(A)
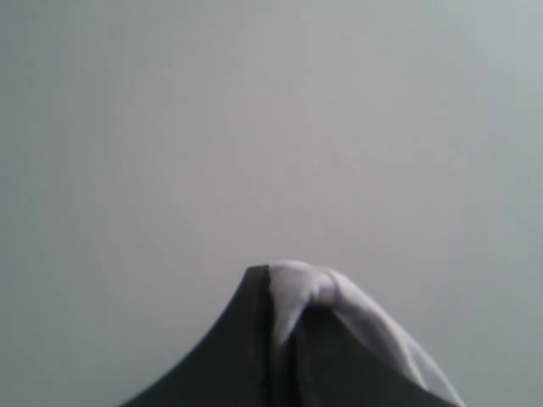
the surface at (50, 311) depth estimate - 0.464 metres
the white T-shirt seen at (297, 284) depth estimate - 0.102 metres
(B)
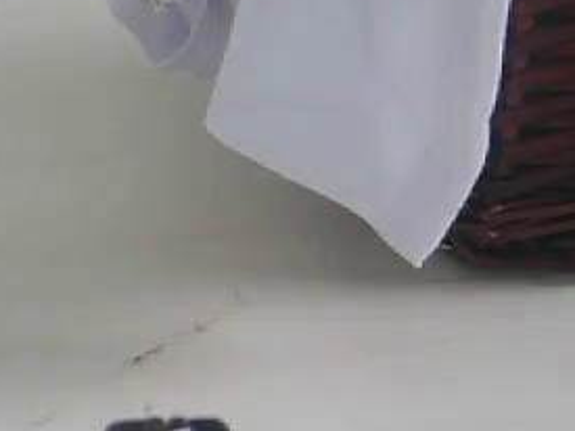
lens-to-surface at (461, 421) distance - 0.352 metres
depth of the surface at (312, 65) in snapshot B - 0.339 metres
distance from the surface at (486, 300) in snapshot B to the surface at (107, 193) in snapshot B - 0.175 metres
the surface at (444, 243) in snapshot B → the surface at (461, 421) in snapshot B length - 0.095 metres
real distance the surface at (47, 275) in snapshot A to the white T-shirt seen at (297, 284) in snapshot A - 0.451 metres
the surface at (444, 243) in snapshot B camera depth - 0.427 metres
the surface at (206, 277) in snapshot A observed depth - 0.475 metres
